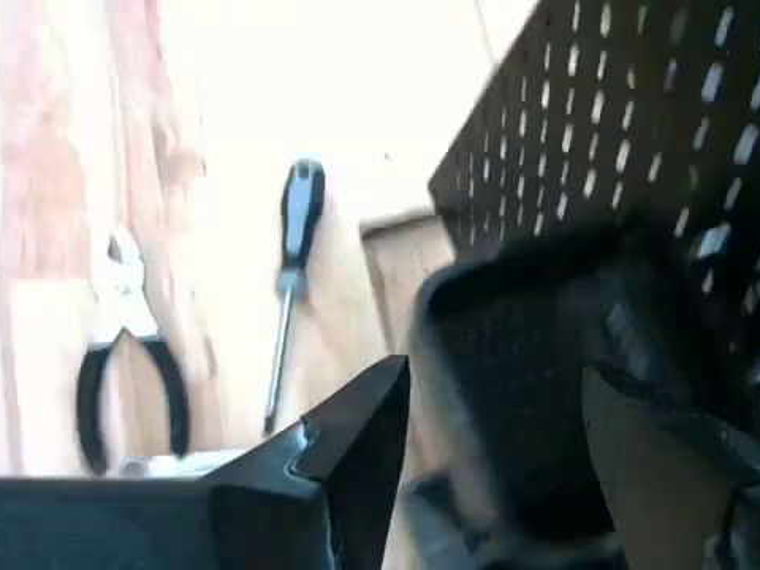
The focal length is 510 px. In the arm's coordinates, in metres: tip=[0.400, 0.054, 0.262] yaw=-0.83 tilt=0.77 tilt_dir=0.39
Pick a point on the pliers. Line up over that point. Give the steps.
Pliers: pixel (119, 269)
Where the gripper would land: (341, 442)
Gap right in the image ≈ -0.153 m
Gap up in the image ≈ 0.104 m
Image right, in the arm's axes = (cos(yaw), sin(yaw)) = (cos(-0.83), sin(-0.83)) = (0.675, -0.738)
Image up, in the arm's axes = (-sin(yaw), cos(yaw)) = (0.738, 0.675)
Move = gap right × image right + gap up × image up = -0.153 × (0.675, -0.738) + 0.104 × (0.738, 0.675) = (-0.027, 0.183) m
New position = tip + move = (0.400, 0.054) + (-0.027, 0.183) = (0.373, 0.237) m
Distance to move = √((-0.027)² + 0.183²) = 0.185 m
Lined up to begin with (within 0.02 m)? 0.185 ≥ 0.02, so no
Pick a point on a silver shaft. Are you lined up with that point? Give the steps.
Silver shaft: pixel (287, 292)
Where the gripper would land: (341, 442)
Gap right in the image ≈ -0.047 m
Gap up in the image ≈ 0.101 m
Image right, in the arm's axes = (cos(yaw), sin(yaw)) = (cos(-0.83), sin(-0.83)) = (0.675, -0.738)
Image up, in the arm's axes = (-sin(yaw), cos(yaw)) = (0.738, 0.675)
Move = gap right × image right + gap up × image up = -0.047 × (0.675, -0.738) + 0.101 × (0.738, 0.675) = (0.043, 0.103) m
New position = tip + move = (0.400, 0.054) + (0.043, 0.103) = (0.443, 0.157) m
Distance to move = √(0.043² + 0.103²) = 0.112 m
Lined up (within 0.02 m)? 0.112 ≥ 0.02, so no
